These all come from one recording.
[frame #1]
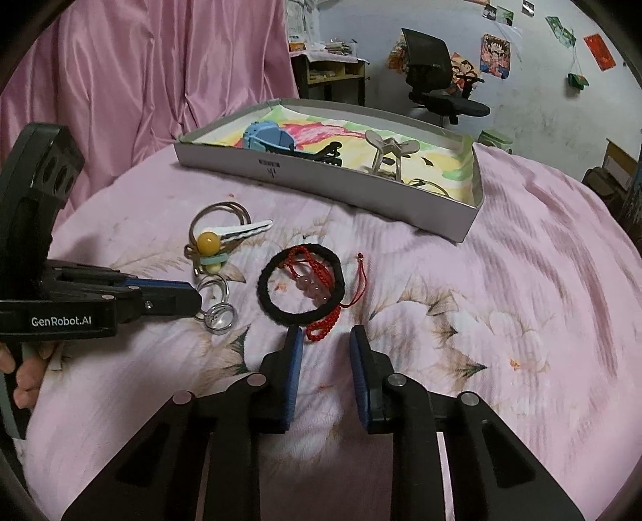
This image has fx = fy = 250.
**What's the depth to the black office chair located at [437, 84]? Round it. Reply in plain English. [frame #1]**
It's 120 centimeters away.

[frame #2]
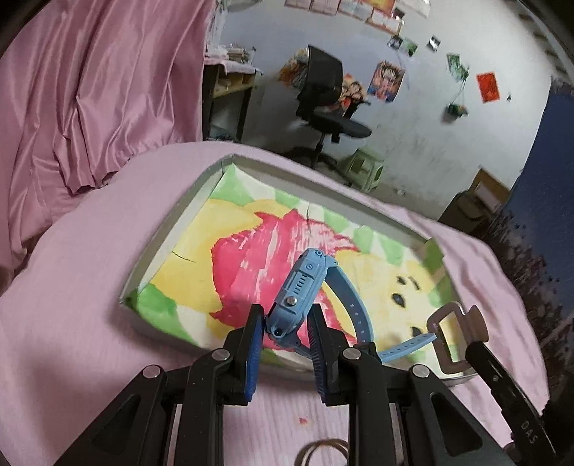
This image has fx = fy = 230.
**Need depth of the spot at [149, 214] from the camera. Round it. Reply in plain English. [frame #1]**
Depth: 19 centimeters.

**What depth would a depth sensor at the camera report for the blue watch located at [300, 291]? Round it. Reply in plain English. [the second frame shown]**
Estimated at 10 centimeters.

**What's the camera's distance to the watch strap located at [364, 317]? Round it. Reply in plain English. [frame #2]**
Looks like 11 centimeters.

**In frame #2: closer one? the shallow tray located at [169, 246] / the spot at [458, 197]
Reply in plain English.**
I'd say the shallow tray located at [169, 246].

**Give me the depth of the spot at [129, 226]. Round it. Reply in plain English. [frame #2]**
19 centimeters or so.

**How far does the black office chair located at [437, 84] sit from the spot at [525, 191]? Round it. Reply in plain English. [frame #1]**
About 162 centimeters, straight-line.

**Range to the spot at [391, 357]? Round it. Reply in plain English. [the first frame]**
Its depth is about 11 centimeters.

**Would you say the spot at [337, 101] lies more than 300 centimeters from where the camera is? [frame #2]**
No.

